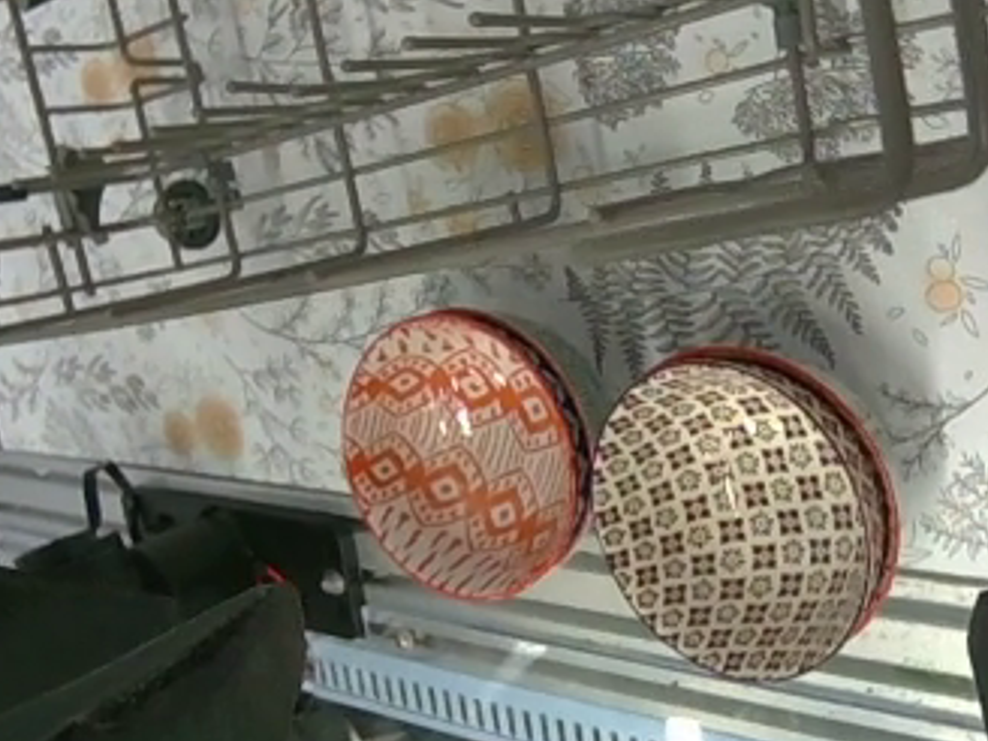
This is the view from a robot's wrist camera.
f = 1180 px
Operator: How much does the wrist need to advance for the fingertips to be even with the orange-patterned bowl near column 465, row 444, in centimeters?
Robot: 24.0 centimeters.
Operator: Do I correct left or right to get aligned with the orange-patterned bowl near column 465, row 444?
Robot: Hmm, left.
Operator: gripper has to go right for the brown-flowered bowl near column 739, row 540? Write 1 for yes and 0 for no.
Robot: 1
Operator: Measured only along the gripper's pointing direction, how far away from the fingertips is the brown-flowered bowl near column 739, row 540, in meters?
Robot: That'd be 0.142 meters.
